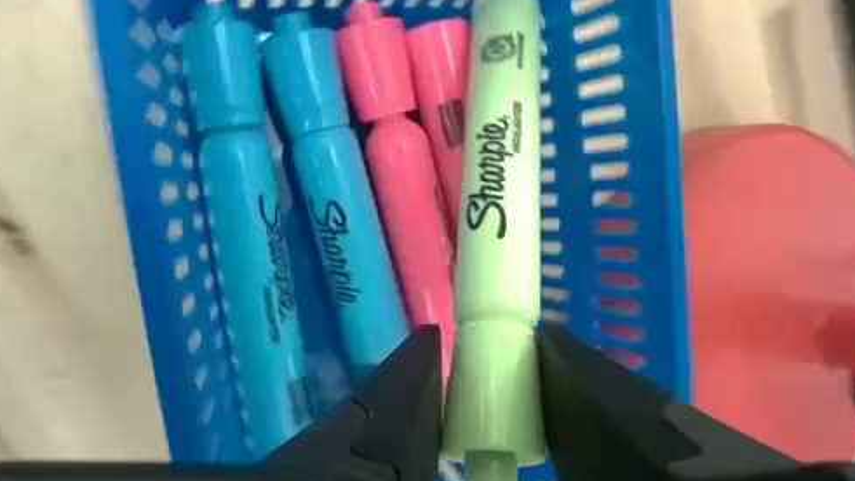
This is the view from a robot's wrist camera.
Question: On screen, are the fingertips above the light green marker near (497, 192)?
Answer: no

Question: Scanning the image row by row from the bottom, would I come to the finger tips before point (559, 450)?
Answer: no

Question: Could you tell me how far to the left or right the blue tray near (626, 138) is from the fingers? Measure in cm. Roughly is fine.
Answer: right by 3

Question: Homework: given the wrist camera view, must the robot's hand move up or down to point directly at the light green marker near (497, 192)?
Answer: up

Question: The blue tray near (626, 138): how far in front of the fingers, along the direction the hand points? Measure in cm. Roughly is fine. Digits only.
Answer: 4

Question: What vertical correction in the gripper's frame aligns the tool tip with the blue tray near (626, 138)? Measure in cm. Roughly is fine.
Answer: up by 3

